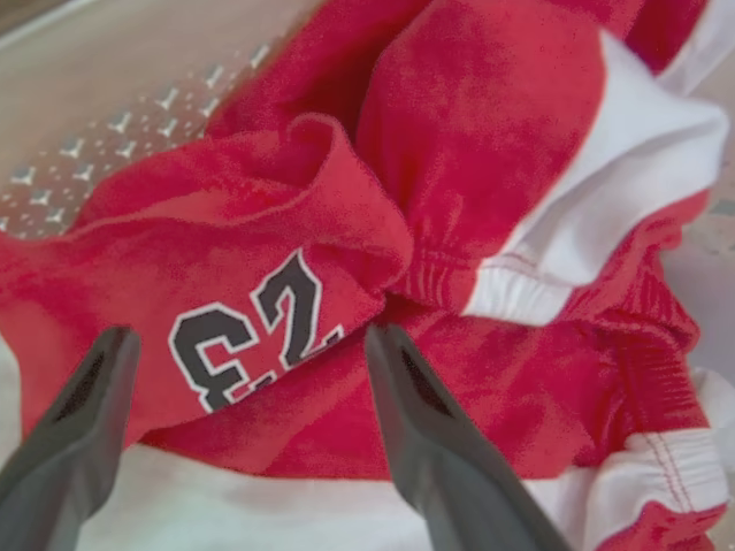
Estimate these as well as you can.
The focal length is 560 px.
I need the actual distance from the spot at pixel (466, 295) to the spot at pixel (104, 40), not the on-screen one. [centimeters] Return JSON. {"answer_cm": 9.4}
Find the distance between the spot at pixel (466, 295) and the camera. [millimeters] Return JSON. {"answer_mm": 132}
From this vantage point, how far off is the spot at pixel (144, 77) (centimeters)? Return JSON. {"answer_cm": 12.2}
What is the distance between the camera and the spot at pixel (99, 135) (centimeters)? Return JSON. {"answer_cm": 12.6}
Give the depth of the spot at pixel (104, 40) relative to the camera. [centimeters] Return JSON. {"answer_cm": 10.6}
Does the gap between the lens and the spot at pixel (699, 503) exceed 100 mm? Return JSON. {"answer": true}
